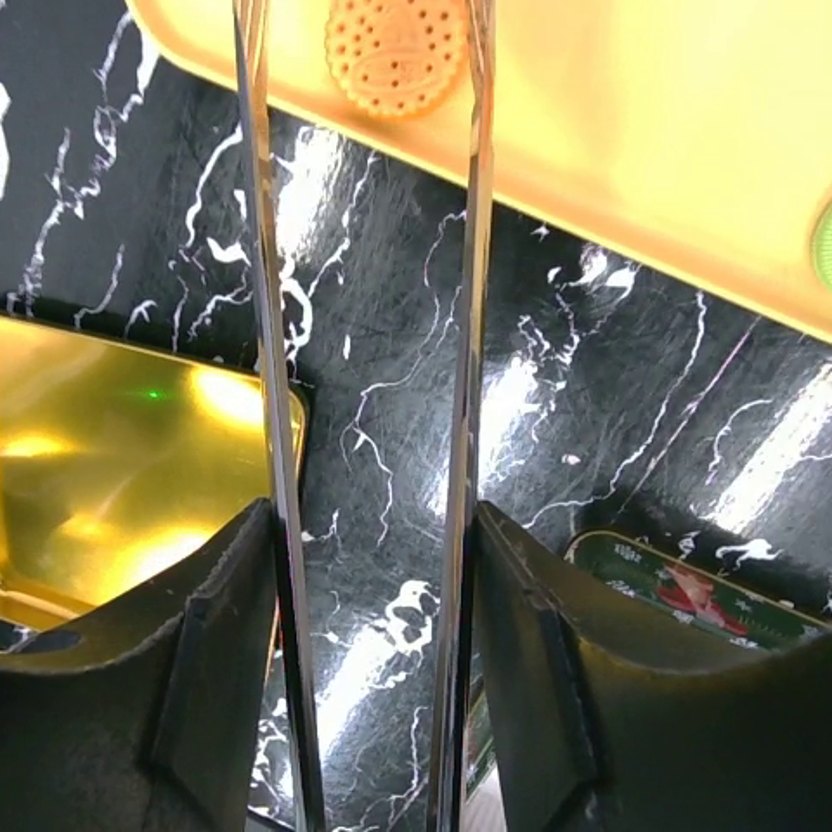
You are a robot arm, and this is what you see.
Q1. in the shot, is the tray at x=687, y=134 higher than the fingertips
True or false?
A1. True.

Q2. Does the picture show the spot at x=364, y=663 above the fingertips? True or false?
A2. False.

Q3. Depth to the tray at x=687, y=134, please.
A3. 22.1 centimeters.

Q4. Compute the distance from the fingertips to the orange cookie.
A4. Close to 15.9 centimeters.

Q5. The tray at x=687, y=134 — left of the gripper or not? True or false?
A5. False

